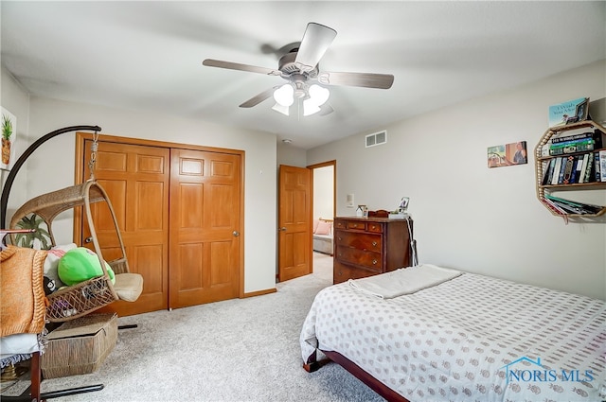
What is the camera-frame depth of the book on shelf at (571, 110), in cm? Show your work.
Edge pixels: (547, 116), (588, 107)
Real size across the line of sight: about 33.1 cm
Apparent size = sqrt((588 - 547)^2 + (116 - 107)^2) = 42 px
Focal length: about 250 px
Distance = focal length * real size / apparent size = 250 * 33.1 / 42 = 197.0 cm
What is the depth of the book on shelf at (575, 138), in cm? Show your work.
Edge pixels: (551, 140), (593, 135)
Real size across the line of sight: about 33.3 cm
Apparent size = sqrt((593 - 551)^2 + (140 - 135)^2) = 42 px
Distance = focal length * real size / apparent size = 250 * 33.3 / 42 = 198.2 cm
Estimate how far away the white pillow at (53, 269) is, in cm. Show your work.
Edge pixels: (72, 242), (56, 288)
Real size across the line of sight: about 34.6 cm
Apparent size = sqrt((72 - 56)^2 + (288 - 242)^2) = 49 px
Distance = focal length * real size / apparent size = 250 * 34.6 / 49 = 176.5 cm
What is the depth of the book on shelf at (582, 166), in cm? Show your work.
Edge pixels: (585, 153), (579, 183)
Real size across the line of sight: about 23.0 cm
Apparent size = sqrt((585 - 579)^2 + (183 - 153)^2) = 31 px
Distance = focal length * real size / apparent size = 250 * 23.0 / 31 = 185.5 cm
